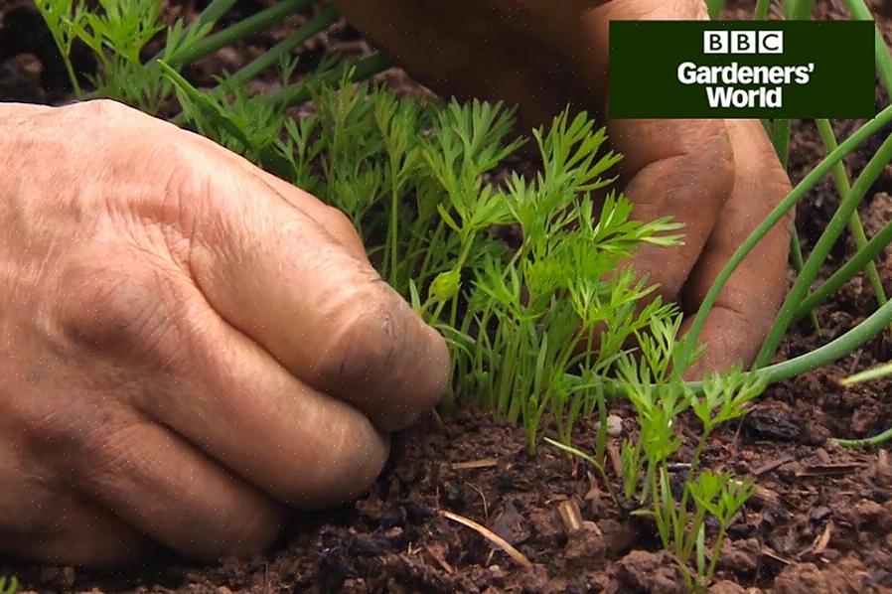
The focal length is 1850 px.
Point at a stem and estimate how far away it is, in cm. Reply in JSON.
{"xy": [854, 219], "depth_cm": 42.5}
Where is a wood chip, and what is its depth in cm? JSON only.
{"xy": [490, 537], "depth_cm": 34.1}
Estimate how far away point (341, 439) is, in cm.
33.6
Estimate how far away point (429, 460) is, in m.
0.359
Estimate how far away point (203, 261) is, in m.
0.337
